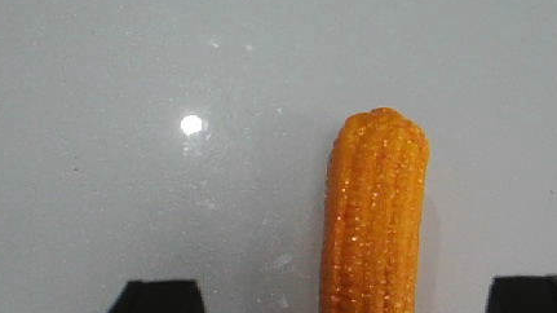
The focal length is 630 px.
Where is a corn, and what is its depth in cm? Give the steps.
Position in the image: (379, 159)
Edge pixels: (322, 262), (416, 270)
Size in the image = sqrt((416 - 322)^2 + (270 - 262)^2) = 94 px
True size ≈ 4.0 cm
Depth = focal length * true size / size in the image = 630 * 4.0 / 94 = 26.8 cm
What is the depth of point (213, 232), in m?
0.306
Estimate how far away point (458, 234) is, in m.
0.311
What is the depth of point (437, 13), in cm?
37.8
